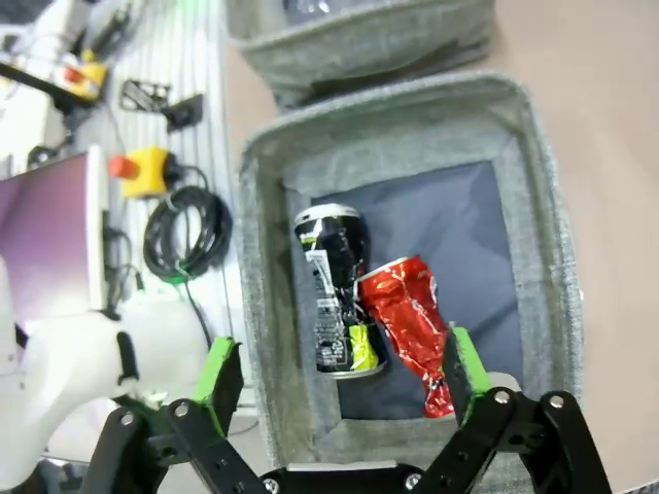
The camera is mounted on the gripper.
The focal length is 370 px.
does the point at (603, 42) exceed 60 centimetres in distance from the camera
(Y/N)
N

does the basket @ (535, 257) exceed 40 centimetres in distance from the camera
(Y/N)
N

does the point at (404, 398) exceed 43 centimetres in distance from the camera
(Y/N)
N

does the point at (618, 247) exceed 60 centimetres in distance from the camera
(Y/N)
N

